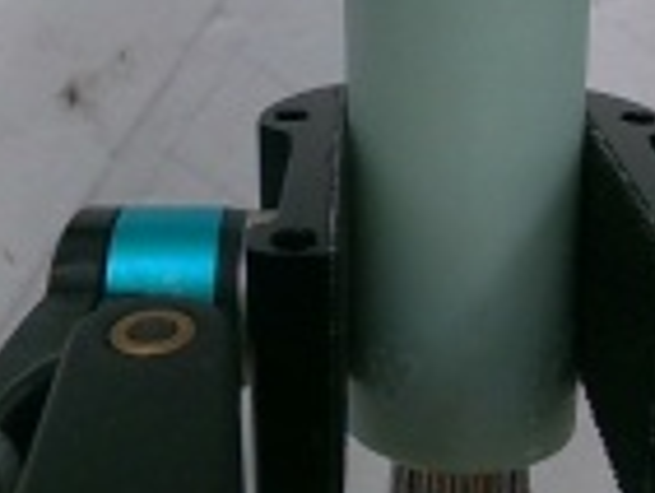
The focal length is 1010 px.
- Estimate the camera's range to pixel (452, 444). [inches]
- 4 in.
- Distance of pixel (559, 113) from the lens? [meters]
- Its depth is about 0.08 m.
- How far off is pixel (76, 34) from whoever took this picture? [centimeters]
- Depth: 16 cm.
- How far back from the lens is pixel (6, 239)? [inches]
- Approximately 6 in.
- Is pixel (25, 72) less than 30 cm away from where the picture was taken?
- Yes
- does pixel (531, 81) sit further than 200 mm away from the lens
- No
